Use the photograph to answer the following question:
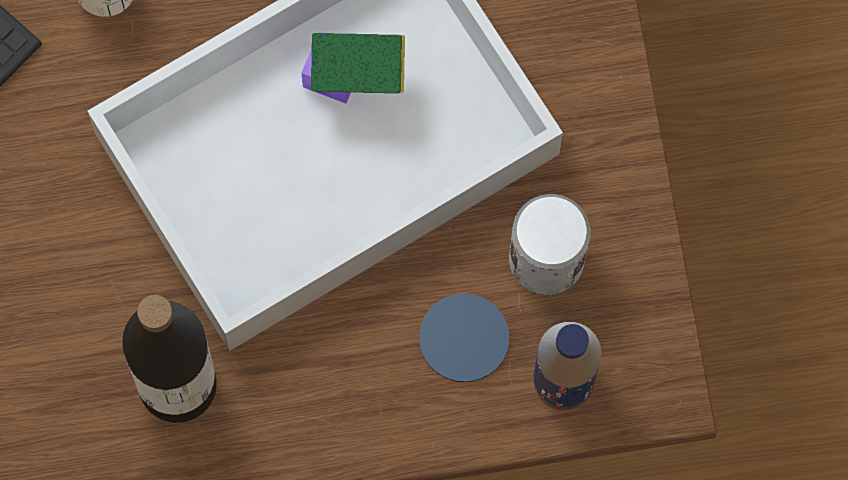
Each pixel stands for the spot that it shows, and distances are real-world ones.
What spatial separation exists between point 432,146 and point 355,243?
0.157m

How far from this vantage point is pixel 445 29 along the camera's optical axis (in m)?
3.204

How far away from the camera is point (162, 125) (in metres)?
3.177

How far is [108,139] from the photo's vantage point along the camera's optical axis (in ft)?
10.162

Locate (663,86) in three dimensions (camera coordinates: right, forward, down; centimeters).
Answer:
(30.0, 402.4, -19.3)

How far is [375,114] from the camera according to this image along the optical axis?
3.181 metres

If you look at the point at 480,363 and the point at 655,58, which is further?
the point at 655,58

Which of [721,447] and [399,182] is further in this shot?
[721,447]

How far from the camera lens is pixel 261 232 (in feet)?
10.331

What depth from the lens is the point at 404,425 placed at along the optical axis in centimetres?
310.3

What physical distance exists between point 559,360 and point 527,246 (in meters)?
0.127

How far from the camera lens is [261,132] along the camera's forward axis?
10.418 feet

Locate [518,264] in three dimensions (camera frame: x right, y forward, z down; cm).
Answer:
(9.1, 307.8, 2.4)

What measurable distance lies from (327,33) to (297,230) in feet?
0.651

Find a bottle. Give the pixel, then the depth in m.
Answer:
(566,365), 2.971 m

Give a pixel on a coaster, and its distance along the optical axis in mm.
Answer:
[464,337], 3122 mm

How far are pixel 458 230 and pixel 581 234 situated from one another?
0.162 m

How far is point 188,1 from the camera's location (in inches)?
126.50
